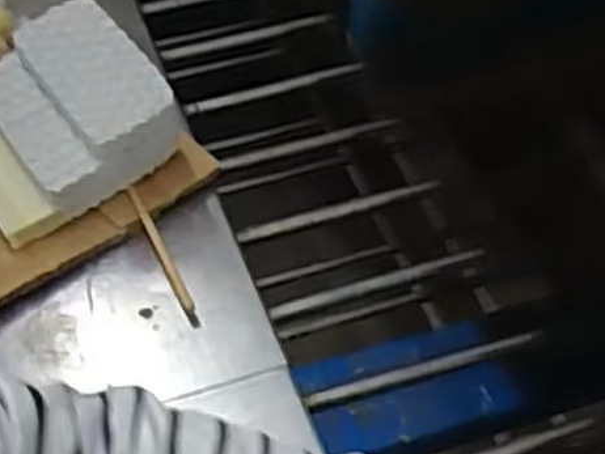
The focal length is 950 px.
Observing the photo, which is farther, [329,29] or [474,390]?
[329,29]

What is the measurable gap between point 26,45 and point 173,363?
20.2 cm

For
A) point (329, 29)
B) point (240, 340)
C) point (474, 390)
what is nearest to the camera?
point (240, 340)

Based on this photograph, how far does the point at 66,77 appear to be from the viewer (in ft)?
1.729

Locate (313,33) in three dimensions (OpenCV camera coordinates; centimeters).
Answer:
(0.8, -15.4, 77.1)

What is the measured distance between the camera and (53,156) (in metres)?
0.522

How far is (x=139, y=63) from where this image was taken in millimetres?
532

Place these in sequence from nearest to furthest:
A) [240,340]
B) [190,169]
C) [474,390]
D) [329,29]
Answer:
[240,340] → [190,169] → [474,390] → [329,29]

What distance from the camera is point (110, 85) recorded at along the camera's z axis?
0.525m

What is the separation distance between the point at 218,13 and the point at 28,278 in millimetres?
346

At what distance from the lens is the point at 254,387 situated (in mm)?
484

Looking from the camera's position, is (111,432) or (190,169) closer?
(111,432)

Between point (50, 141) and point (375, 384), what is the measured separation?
8.96 inches

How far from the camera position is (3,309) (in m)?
0.504

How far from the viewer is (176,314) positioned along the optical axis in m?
0.511

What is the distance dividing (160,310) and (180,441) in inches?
7.30

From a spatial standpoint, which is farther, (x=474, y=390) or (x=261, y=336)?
(x=474, y=390)

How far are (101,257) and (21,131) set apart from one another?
0.084 m

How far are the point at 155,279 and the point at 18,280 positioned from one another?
0.074 m

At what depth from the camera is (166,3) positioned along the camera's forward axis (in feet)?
2.528

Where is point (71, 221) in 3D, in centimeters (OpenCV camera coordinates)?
(-13.1, -0.3, 53.5)

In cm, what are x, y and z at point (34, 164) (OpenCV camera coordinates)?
(-14.8, -3.5, 52.3)

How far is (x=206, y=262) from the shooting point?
53.0 cm
